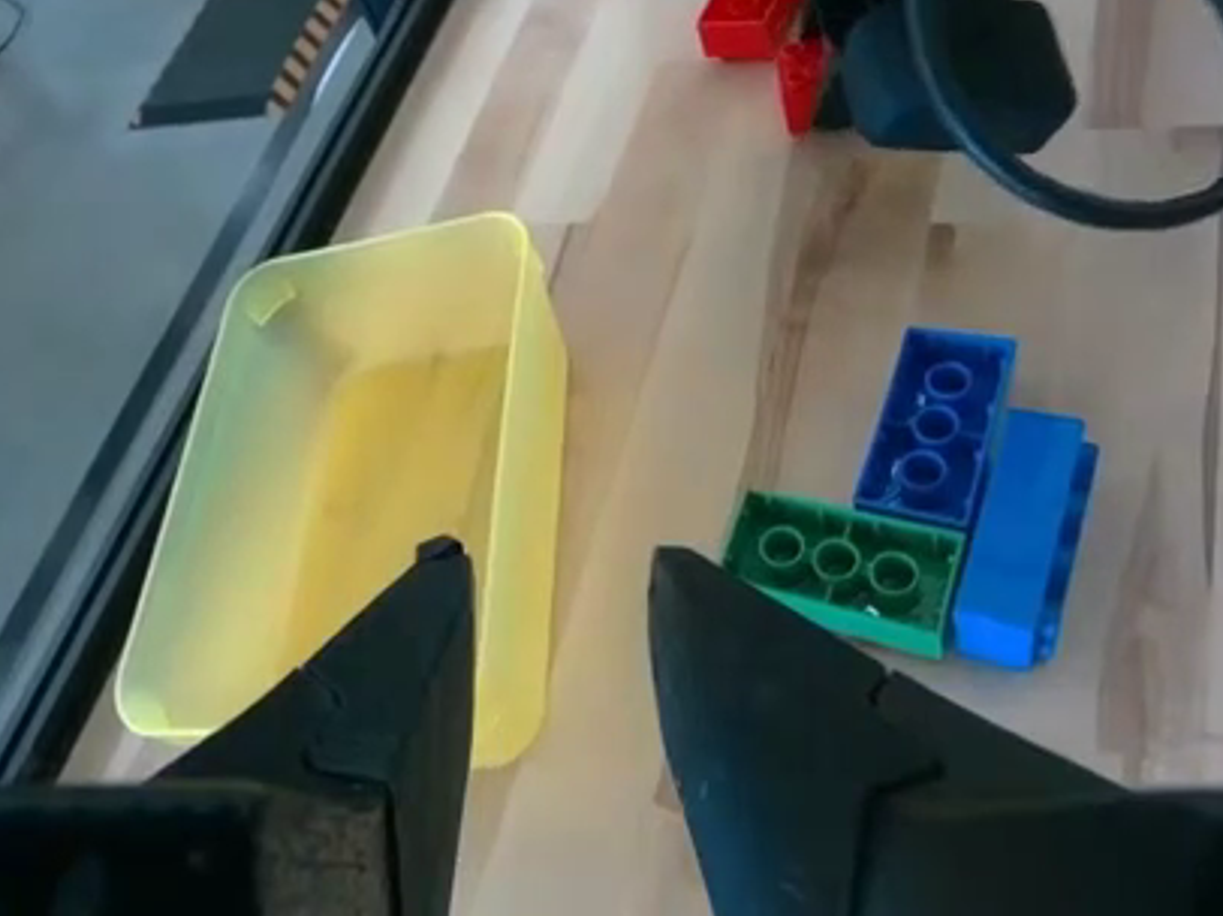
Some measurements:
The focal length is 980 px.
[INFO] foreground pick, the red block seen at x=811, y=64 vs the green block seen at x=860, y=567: The green block.
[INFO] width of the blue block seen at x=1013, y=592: 2.7 cm.
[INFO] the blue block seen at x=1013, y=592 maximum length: 6.8 cm.
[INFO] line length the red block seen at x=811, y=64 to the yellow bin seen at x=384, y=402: 21.8 cm.
